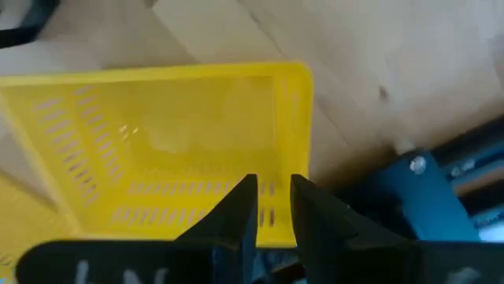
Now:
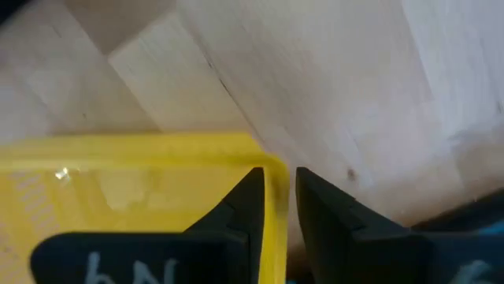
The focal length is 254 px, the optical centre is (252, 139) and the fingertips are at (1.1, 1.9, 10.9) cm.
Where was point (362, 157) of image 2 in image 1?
[393, 75]
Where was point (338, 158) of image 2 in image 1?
[370, 78]
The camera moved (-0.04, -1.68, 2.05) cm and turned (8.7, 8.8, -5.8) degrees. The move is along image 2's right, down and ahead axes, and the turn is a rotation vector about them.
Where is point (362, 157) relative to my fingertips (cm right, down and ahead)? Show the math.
Same point in image 1: (393, 75)
Lens distortion: small
Corrected for the turn = (393, 75) rotated by (-8.7, -8.8, 5.8) degrees = (347, 129)
Disparity in y = 129 - 157 = -28 px
Pixels from centre = 129 - 139 = -10 px
Depth = (focal length * move down - pixels from centre * move ahead) / disparity = (254 * (-1.68) - (-10) * 2.05) / (-28) = (-426.72 - (-20.5)) / (-28) = -406.22 / (-28) = 14.5 cm
Right of the camera = (x - centre x) * depth / focal length = (362 - 252) * 14.5 / 254 = 6.3 cm
Down from the camera = (y - centre y) * depth / focal length = (157 - 139) * 14.5 / 254 = 1.0 cm
Offset = (right, down, depth) - fingertips = (6.3, 1.0, 14.5) - (1.1, 1.9, 10.9) = (5.2, -0.9, 3.6) cm
Between the fingers? no
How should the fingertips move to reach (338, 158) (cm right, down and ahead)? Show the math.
Same point in image 1: (370, 78)
Lens distortion: small
Corrected for the turn = (370, 78) rotated by (-8.7, -8.8, 5.8) degrees = (327, 129)
Disparity in y = 129 - 158 = -29 px
Pixels from centre = 129 - 139 = -10 px
Depth = (focal length * move down - pixels from centre * move ahead) / disparity = (254 * (-1.68) - (-10) * 2.05) / (-29) = (-426.72 - (-20.5)) / (-29) = -406.22 / (-29) = 14.0 cm
Right of the camera = (x - centre x) * depth / focal length = (338 - 252) * 14.0 / 254 = 4.7 cm
Down from the camera = (y - centre y) * depth / focal length = (158 - 139) * 14.0 / 254 = 1.0 cm
Offset = (right, down, depth) - fingertips = (4.7, 1.0, 14.0) - (1.1, 1.9, 10.9) = (3.6, -0.9, 3.1) cm
Between the fingers? no
